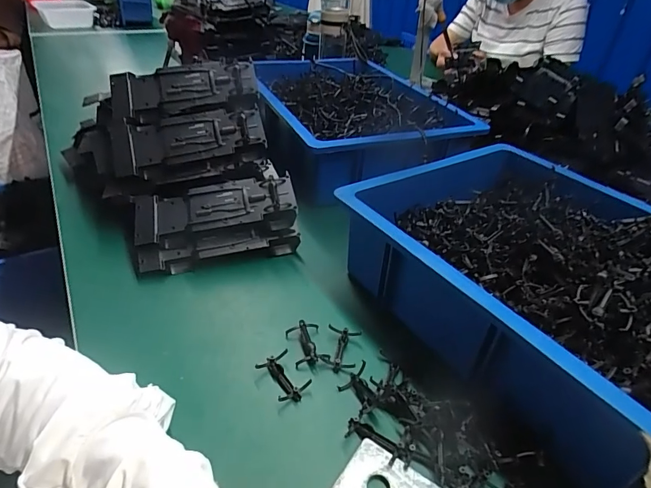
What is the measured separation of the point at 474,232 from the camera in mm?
466

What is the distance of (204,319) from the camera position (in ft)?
1.488

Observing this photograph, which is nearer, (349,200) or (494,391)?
(494,391)

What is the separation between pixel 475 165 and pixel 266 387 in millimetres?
397

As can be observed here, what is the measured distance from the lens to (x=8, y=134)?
4.970ft

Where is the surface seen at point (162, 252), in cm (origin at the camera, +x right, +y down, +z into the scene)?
(-19.5, 1.0, 50.1)

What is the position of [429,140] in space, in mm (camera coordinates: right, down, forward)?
(159, -158, 643)

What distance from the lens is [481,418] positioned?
0.373 meters

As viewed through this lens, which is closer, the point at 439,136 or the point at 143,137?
the point at 143,137

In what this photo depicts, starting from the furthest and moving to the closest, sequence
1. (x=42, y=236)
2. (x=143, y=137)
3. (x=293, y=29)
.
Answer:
(x=293, y=29) > (x=42, y=236) > (x=143, y=137)

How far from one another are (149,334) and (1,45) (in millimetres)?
2151

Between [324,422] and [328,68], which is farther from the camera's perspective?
[328,68]

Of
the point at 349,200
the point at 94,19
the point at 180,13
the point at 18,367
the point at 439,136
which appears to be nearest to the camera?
the point at 18,367

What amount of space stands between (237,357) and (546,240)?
33.1 centimetres

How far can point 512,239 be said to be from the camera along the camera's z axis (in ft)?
1.450

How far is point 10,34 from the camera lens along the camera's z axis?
6.108 ft

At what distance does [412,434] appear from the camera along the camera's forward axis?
351 mm

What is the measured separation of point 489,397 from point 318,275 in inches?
9.47

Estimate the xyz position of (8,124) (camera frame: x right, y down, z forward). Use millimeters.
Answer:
(-1165, -439, 1543)

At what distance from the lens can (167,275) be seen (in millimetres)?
502

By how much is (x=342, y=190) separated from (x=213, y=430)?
0.269 meters

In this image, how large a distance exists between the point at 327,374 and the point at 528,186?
0.370 metres

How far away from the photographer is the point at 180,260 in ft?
1.658
